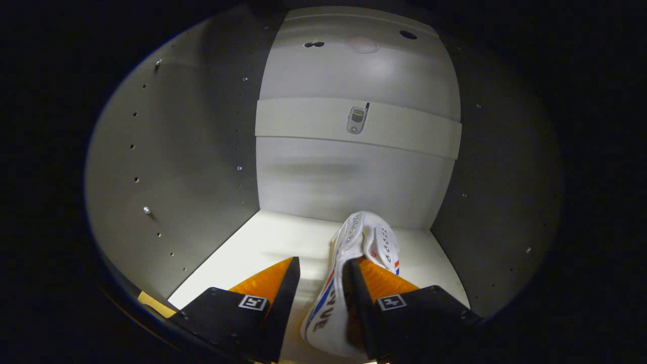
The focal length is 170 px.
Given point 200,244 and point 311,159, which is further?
point 311,159

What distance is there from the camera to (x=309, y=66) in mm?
191

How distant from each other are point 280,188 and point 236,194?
8.1 cm

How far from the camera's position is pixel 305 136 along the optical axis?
0.241m

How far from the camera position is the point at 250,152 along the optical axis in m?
0.245

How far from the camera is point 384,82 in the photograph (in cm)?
18.9

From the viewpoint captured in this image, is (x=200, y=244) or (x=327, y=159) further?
(x=327, y=159)

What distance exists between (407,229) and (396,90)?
27.1 centimetres

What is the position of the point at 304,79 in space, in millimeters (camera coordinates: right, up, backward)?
(-36, 194, -202)

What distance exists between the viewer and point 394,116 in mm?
209

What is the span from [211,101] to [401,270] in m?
0.332

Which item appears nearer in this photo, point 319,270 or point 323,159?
point 319,270

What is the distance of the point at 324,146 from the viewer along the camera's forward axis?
0.244 metres

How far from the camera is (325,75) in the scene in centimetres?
19.6

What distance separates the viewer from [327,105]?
0.217 meters

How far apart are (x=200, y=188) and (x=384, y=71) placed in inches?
12.30

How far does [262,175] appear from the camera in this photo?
27.7cm

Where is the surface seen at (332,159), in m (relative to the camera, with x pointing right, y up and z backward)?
(0.008, 0.051, -0.250)

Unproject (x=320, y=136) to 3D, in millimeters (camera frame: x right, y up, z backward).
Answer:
(-10, 89, -238)

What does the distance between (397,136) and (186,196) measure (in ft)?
0.946

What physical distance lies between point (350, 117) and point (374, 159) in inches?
3.14
